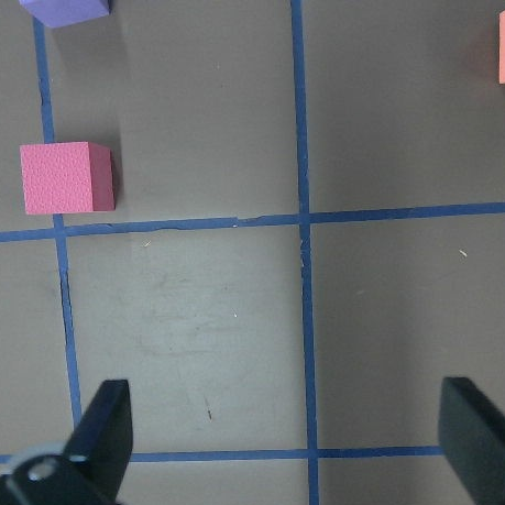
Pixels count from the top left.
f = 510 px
Q: If the image gets a direction arrow showing which way the pinkish-red block seen at (66,175) must move to reach the gripper, does it point left or right?
A: right
Q: Assuming x increases rightward, does the pinkish-red block seen at (66,175) have a larger x-coordinate than the image's centre pixel?
A: no
Q: If this picture were rotated 90 degrees clockwise, which of the purple block seen at (56,19) or the pinkish-red block seen at (66,175) would be further left?
A: the pinkish-red block
Q: With the camera held level facing north, which way from centre lies the purple block seen at (56,19), east or west?
A: west
